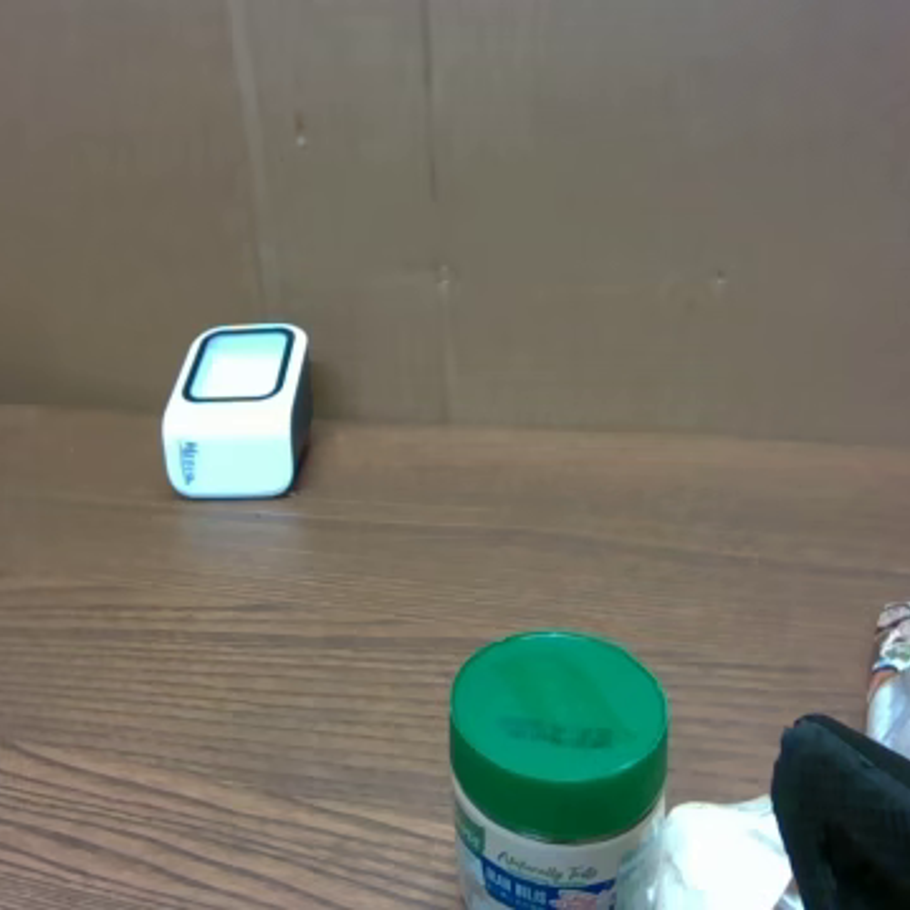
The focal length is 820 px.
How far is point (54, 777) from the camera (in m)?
0.346
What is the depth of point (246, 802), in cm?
32.5
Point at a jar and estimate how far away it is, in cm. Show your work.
Position in the image: (559, 706)
Endpoints: (453, 770), (666, 770)
Apparent span = 666 - 453 = 213 px
True span ≈ 6.0 cm
Distance = focal length × true span / apparent span = 820 × 6.0 / 213 = 23.1 cm
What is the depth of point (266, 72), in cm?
58.6
